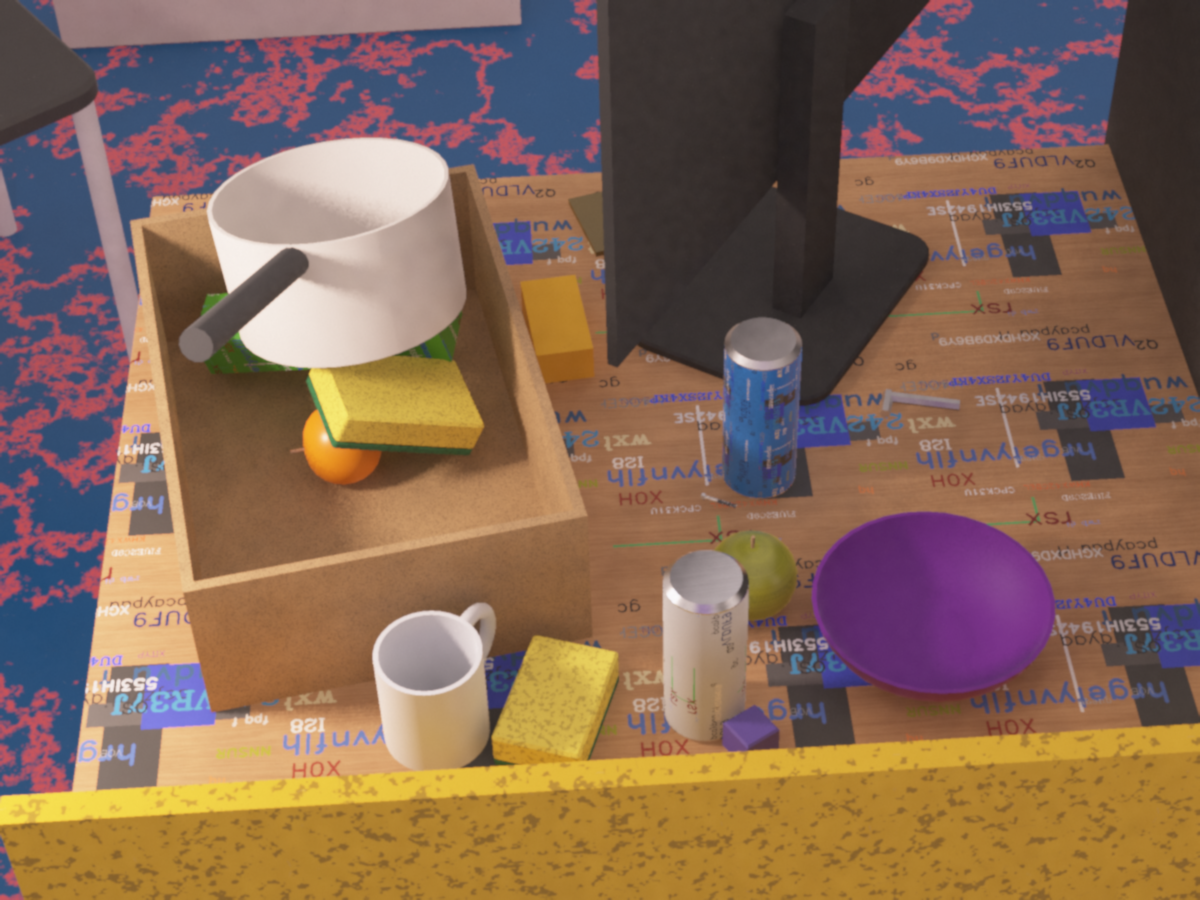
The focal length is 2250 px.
The distance of the surface at 202,464 from the sponge located at 556,704 is about 37 centimetres.
The camera's distance to the surface at 398,553 comes out to 143 centimetres.
The depth of the hex key located at 915,401 is 168 centimetres.
The camera sees the surface at 701,238 at a depth of 158 centimetres.
Relative to the camera, the sponge located at 556,704 sits at a depth of 145 centimetres.
From where the picture was taken, the surface at 254,424 is about 168 centimetres away.
Measured from the camera, the surface at 83,116 sits behind the bowl located at 933,605 by 109 centimetres.
Between the hex key located at 915,401 and the bowl located at 933,605, the distance is 20 centimetres.
